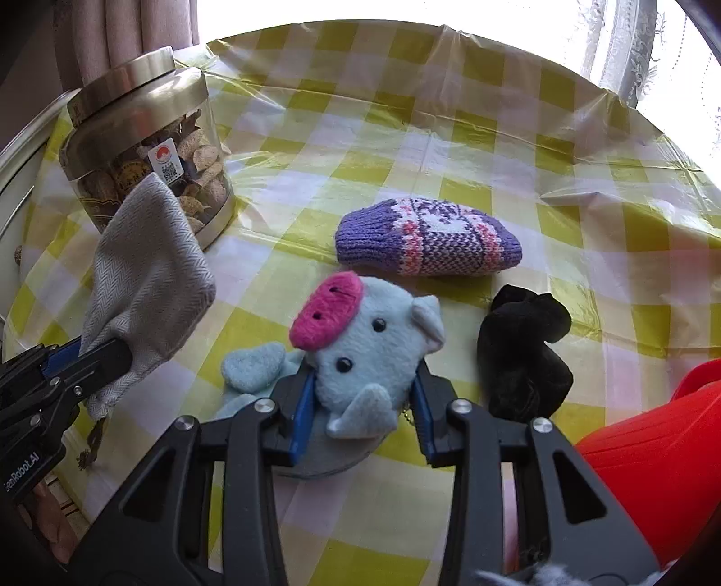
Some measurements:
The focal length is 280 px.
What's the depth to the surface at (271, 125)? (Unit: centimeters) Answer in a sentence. The surface at (271, 125) sits about 31.3 centimetres away.
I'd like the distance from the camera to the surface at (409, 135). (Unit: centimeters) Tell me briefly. About 30.6 centimetres.
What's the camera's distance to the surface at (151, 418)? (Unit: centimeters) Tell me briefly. About 12.4 centimetres.
